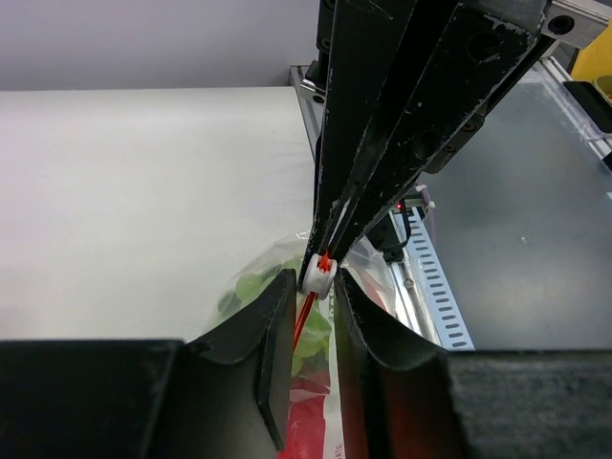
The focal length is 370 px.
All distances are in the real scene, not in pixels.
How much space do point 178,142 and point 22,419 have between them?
22.33 inches

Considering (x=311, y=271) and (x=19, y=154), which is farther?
(x=19, y=154)

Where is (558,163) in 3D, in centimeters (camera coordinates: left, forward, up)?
(-42.9, 63.9, 11.4)

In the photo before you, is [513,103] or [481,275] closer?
[481,275]

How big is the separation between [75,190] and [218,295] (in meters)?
0.24

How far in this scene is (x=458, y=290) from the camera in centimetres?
48.0

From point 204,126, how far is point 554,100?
68.0cm

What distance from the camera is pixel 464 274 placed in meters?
0.49

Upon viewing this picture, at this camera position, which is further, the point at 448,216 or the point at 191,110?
the point at 191,110

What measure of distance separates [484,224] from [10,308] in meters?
0.60

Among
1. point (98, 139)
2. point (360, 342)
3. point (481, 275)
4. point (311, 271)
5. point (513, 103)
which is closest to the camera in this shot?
point (360, 342)

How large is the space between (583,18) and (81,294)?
18.49 inches

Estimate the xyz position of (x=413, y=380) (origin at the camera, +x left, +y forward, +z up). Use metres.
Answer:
(-0.010, 0.038, -0.015)

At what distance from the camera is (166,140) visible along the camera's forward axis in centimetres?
55.0

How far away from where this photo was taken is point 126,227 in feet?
1.52

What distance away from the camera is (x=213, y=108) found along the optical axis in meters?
0.60

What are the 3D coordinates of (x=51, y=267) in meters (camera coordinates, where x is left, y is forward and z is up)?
(0.297, 0.422, -0.042)

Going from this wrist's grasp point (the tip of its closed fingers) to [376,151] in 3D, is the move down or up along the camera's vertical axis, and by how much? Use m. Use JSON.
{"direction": "up", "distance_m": 0.046}

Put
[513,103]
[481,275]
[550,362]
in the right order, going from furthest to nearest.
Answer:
1. [513,103]
2. [481,275]
3. [550,362]

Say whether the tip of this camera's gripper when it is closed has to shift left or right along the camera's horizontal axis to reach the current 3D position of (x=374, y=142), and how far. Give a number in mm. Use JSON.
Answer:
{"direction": "right", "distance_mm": 21}

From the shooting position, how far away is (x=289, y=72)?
2.241ft

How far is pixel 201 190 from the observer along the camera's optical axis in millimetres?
509

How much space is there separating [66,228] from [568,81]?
94.4 centimetres

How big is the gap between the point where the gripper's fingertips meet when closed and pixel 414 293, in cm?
35.0

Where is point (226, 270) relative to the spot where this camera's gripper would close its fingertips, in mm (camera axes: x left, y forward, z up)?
(103, 301, -29)

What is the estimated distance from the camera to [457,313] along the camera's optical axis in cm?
46.1

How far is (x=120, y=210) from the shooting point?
475 mm
